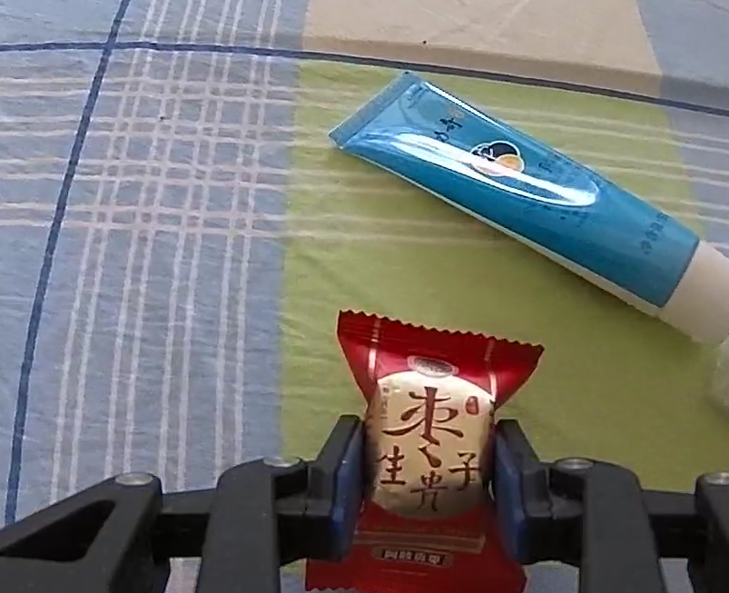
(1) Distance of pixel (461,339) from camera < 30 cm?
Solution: Yep
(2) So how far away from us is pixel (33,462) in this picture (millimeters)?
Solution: I'd estimate 164 mm.
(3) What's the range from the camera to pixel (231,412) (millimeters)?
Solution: Around 177 mm.
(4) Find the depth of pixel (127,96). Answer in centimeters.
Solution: 21.9 cm from the camera.
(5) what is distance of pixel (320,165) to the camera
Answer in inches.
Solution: Somewhere near 8.5 in.
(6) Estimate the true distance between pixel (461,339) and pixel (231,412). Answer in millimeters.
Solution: About 65 mm.
